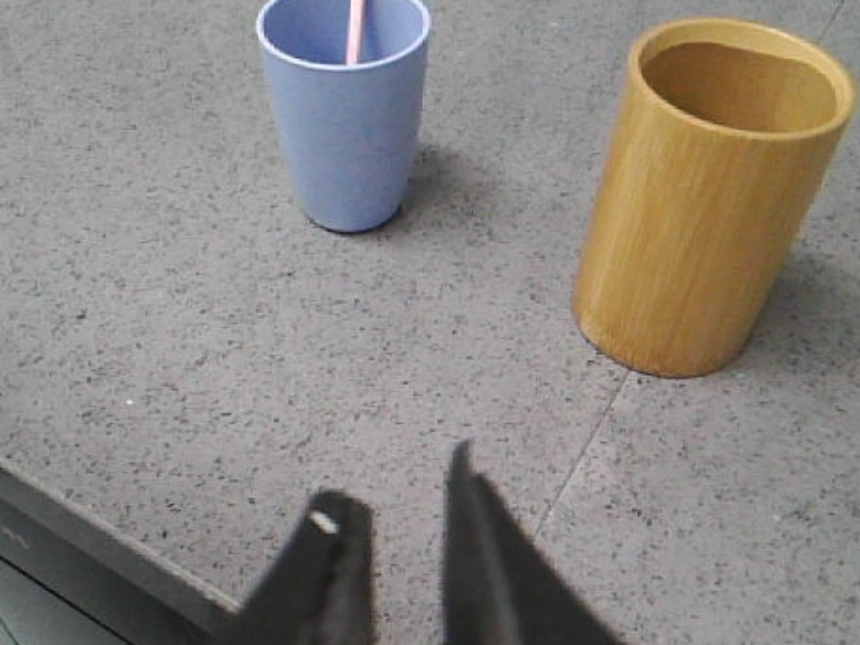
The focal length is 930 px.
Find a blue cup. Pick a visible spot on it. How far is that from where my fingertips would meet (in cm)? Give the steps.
Where the fingertips would meet: at (410, 555), depth ≈ 11.7 cm
Blue cup: at (347, 119), depth ≈ 41.3 cm
Forward = object depth − fingertip depth = 41.3 − 11.7 = 29.6 cm
Right of the fingertips ≈ -2.0 cm
Down from the fingertips ≈ -11.2 cm
Straight-line distance = √(forward² + right² + down²) = √(29.6² + (-2.0)² + (-11.2)²) = 31.7 cm
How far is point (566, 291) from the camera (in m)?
0.452
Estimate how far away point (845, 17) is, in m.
0.635
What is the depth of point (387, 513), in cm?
36.6
